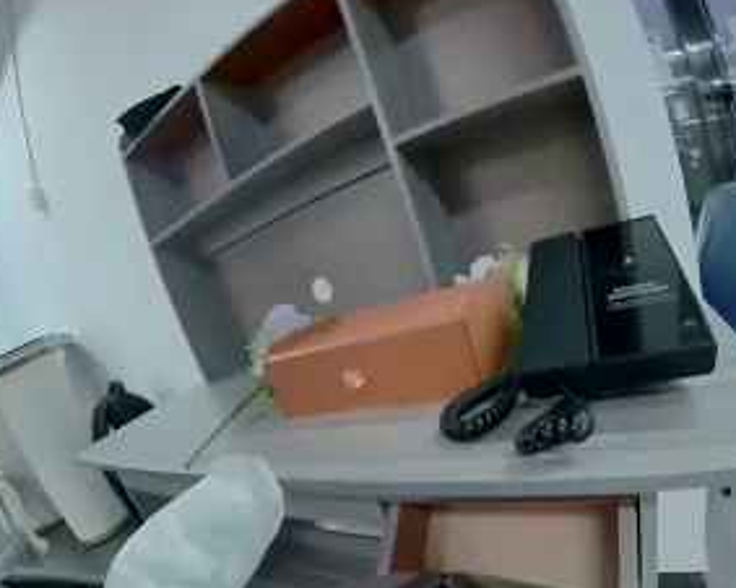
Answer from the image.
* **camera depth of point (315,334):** 45.3 cm
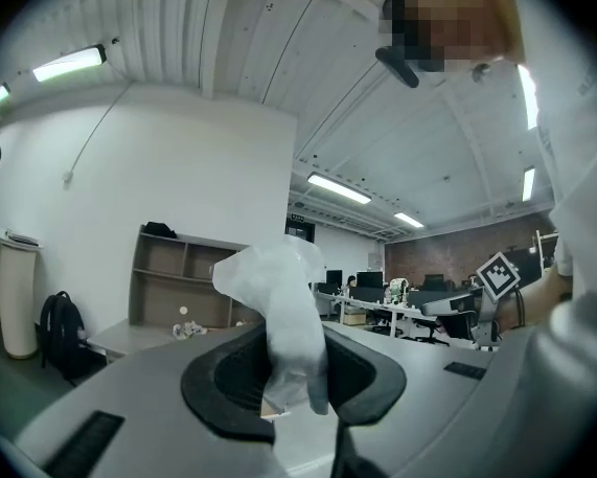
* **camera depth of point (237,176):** 113.1 cm
